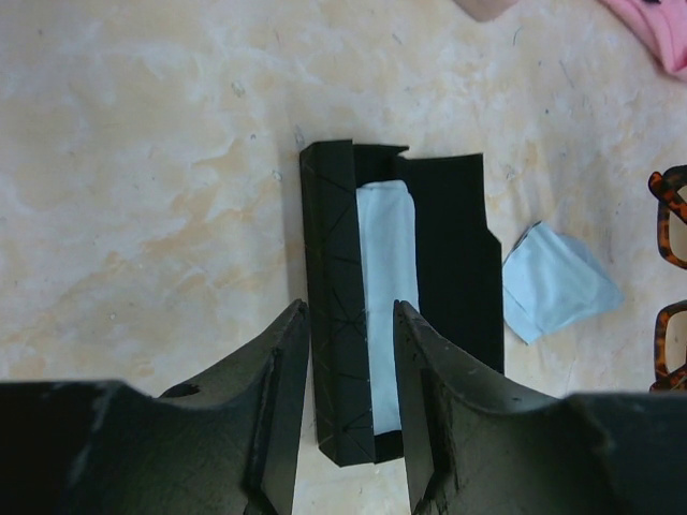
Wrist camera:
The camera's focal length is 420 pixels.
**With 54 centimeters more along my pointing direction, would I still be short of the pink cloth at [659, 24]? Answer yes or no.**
No

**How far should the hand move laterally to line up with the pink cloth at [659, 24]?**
25.1 centimeters right

